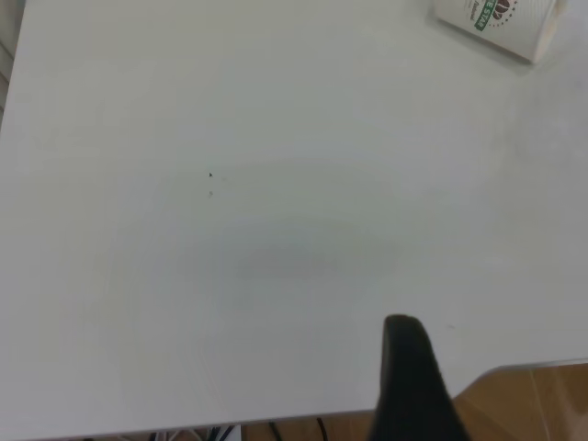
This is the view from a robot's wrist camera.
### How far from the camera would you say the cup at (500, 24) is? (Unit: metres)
0.583 m

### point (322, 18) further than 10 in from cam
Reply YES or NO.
YES

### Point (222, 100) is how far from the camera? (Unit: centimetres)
59.9 cm

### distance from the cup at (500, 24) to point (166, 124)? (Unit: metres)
0.359 m

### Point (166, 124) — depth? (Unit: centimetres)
58.8 cm

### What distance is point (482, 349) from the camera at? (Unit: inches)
18.6 in

